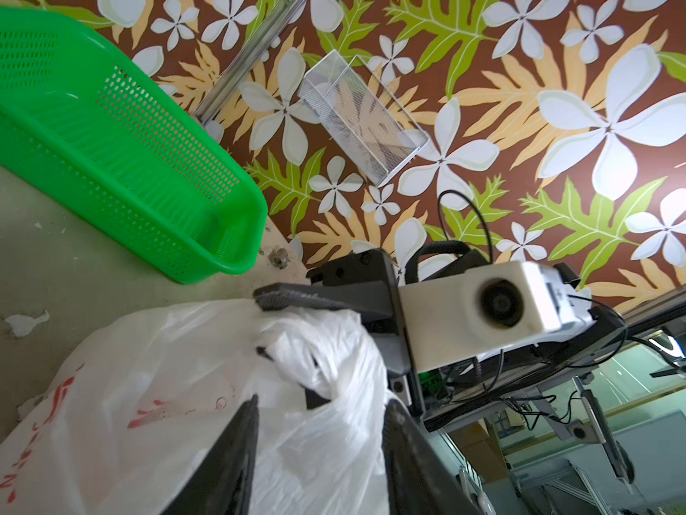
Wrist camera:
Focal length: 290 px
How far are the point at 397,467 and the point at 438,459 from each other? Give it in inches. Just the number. 0.6
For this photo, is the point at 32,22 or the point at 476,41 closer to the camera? point at 32,22
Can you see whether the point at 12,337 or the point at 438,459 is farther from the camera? point at 12,337
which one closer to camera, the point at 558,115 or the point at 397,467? point at 397,467
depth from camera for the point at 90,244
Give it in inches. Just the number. 13.1
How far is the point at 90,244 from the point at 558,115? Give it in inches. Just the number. 33.8
